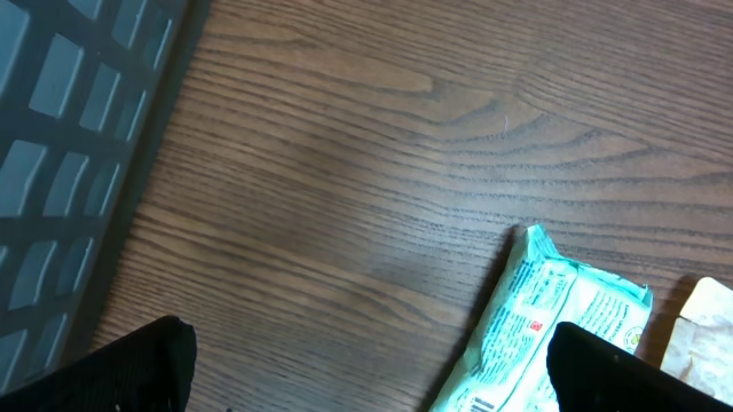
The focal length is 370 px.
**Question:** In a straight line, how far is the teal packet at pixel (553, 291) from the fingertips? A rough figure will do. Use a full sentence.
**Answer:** The gap between the jaw tips and the teal packet at pixel (553, 291) is about 13 cm.

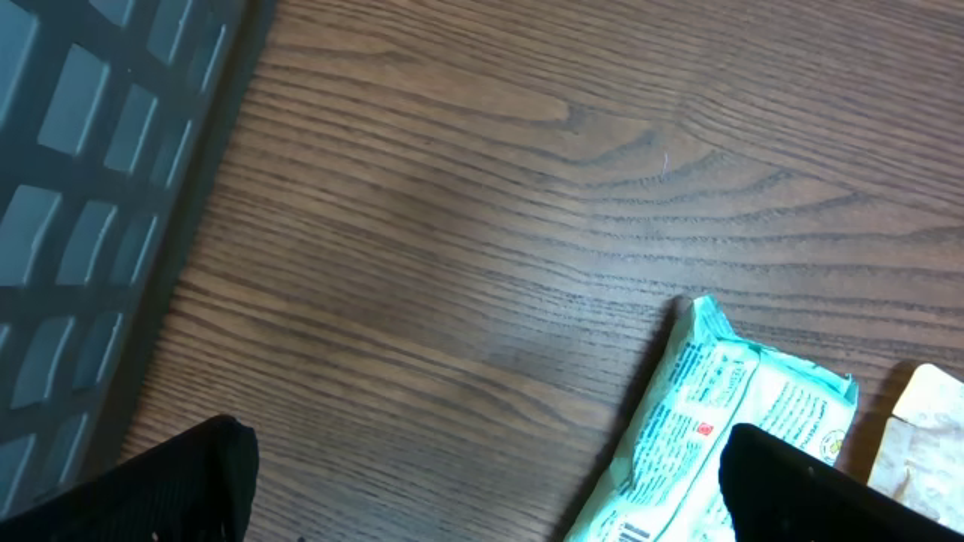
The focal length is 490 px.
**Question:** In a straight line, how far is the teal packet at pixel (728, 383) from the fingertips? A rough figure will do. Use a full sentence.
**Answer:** The gap between the jaw tips and the teal packet at pixel (728, 383) is about 13 cm.

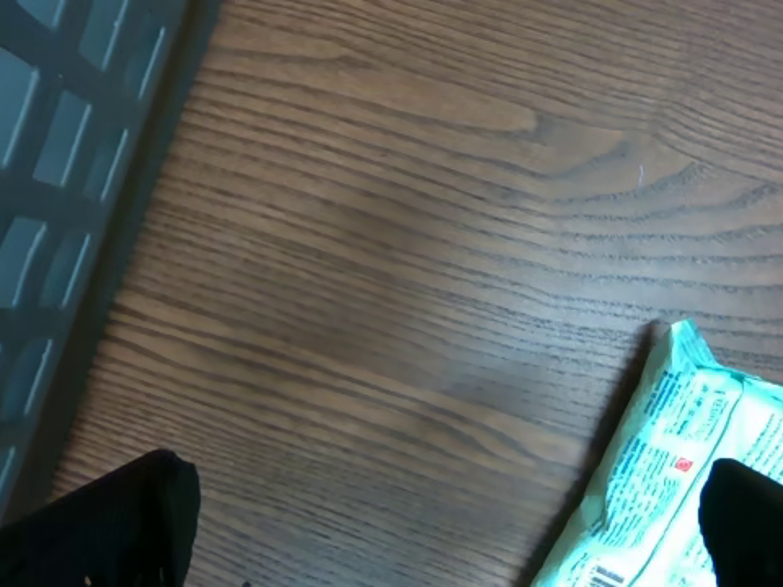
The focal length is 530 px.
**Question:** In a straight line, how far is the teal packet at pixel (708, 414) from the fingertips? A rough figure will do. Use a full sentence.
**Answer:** The gap between the jaw tips and the teal packet at pixel (708, 414) is about 13 cm.

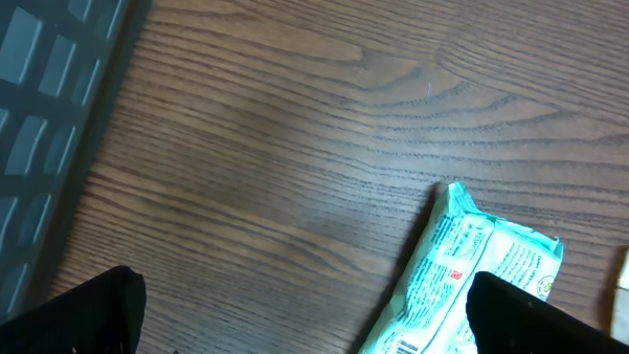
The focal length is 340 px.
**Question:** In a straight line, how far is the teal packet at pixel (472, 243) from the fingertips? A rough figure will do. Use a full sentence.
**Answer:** The gap between the jaw tips and the teal packet at pixel (472, 243) is about 13 cm.

